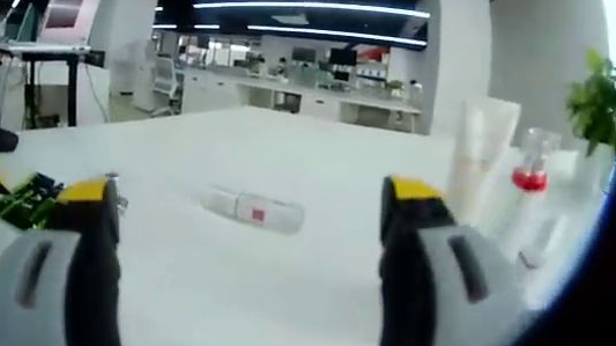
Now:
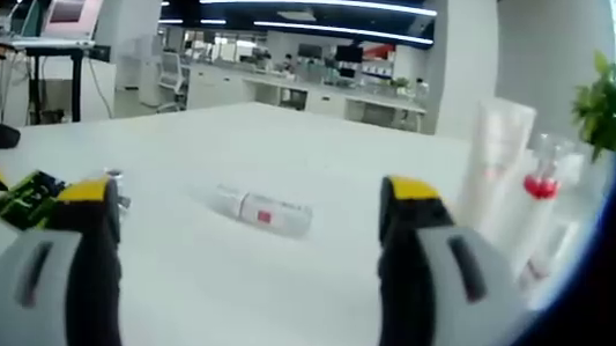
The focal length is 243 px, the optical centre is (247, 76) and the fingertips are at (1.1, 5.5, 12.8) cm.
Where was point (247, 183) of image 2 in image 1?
[241, 183]
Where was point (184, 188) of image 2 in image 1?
[179, 188]
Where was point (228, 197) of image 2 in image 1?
[222, 196]
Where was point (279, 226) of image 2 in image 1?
[272, 224]
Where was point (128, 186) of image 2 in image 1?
[125, 188]
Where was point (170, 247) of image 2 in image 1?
[167, 245]
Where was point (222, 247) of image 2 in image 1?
[217, 244]
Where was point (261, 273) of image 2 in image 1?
[256, 269]
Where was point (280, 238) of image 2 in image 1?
[273, 236]
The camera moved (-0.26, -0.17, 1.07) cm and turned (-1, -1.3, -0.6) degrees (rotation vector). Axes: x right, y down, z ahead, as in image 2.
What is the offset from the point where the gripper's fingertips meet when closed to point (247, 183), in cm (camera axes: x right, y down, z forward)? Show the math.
Match in image 1: (241, 183)
Lens distortion: small
Corrected for the turn = (241, 183) rotated by (1, 1.3, 0.6) degrees = (245, 178)
Shift in y = 178 - 183 = -5 px, too small to triangulate
Depth by eye ≈ 35.2 cm
Right of the camera ≈ 0.1 cm
Down from the camera ≈ 16.6 cm
Offset = (right, down, depth) - fingertips = (0.1, 16.6, 35.2) - (1.1, 5.5, 12.8) = (-1.0, 11.1, 22.4) cm
Between the fingers? no
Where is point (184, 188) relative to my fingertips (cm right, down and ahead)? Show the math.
Match in image 1: (179, 188)
Lens distortion: too large to triangulate
Depth by eye ≈ 30.7 cm
Right of the camera ≈ -8.8 cm
Down from the camera ≈ 15.6 cm
Offset = (right, down, depth) - fingertips = (-8.8, 15.6, 30.7) - (1.1, 5.5, 12.8) = (-9.9, 10.1, 17.9) cm
Between the fingers? no
